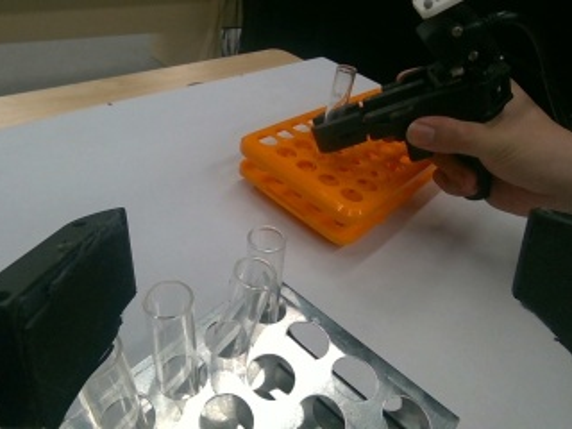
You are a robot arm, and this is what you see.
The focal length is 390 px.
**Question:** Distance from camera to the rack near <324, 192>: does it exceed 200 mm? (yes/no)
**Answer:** Yes.

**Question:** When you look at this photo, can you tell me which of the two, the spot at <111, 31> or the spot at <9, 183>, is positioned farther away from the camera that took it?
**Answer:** The spot at <111, 31>.

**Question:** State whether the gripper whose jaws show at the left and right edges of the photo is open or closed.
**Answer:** Open

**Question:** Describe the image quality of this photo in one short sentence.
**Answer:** The photo is slightly soft and grainy, with dim indoor lighting.

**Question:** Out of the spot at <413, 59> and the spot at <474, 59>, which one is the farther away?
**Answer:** The spot at <413, 59>.

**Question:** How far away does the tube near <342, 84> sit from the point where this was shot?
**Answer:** 279 mm.

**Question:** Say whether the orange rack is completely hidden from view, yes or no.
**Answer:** No, the orange rack is in plain view.

